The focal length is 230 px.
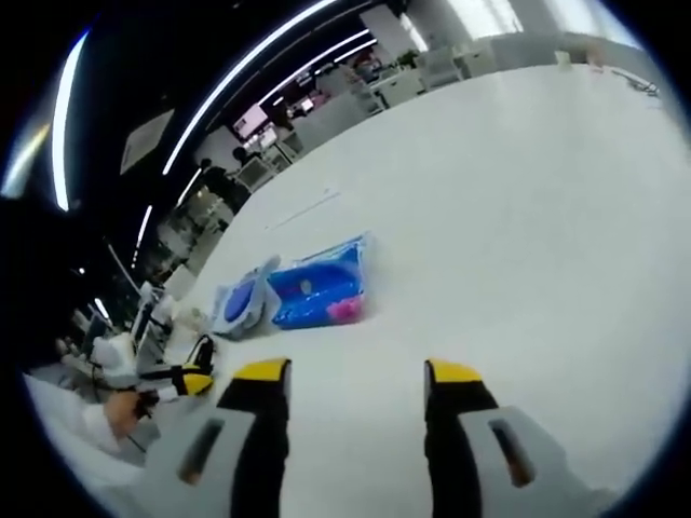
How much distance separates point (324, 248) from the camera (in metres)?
0.324

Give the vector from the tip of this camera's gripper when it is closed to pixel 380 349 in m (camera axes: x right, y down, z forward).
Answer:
(0.009, 0.016, 0.048)

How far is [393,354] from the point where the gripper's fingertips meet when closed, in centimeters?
4.6

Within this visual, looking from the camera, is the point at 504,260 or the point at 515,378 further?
the point at 504,260

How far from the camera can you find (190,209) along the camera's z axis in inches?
174.08

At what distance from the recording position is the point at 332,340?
0.209 meters

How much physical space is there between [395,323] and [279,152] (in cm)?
381.8

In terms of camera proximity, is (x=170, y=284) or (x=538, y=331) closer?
(x=538, y=331)

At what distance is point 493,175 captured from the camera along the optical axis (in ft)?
0.729

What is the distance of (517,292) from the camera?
0.445 ft

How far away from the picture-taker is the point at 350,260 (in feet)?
0.742

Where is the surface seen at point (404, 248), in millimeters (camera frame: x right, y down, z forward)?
(51, -14, 234)

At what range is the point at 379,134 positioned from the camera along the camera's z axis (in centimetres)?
56.3

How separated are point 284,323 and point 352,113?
1218 mm

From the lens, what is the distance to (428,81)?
2.052 meters

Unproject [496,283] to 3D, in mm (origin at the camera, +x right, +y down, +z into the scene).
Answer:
(110, 16, 152)

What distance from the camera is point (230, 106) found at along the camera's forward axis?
3815 mm

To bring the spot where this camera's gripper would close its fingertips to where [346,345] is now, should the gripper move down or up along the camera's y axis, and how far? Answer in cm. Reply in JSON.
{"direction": "down", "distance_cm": 2.1}

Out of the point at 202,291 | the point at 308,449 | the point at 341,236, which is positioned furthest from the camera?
the point at 202,291

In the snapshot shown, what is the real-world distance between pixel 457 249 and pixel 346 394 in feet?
0.526

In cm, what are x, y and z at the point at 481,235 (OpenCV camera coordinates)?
(11.7, -2.5, 18.7)

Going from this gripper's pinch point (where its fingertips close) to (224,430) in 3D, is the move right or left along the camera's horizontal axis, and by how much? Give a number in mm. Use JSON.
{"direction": "left", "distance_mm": 52}

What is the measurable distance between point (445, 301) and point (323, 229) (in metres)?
0.247

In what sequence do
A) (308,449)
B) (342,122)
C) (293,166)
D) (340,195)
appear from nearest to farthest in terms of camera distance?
1. (308,449)
2. (340,195)
3. (293,166)
4. (342,122)

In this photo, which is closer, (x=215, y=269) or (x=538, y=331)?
(x=538, y=331)

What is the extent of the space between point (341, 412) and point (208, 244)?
552.4cm

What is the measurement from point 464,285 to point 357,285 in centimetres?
10.0
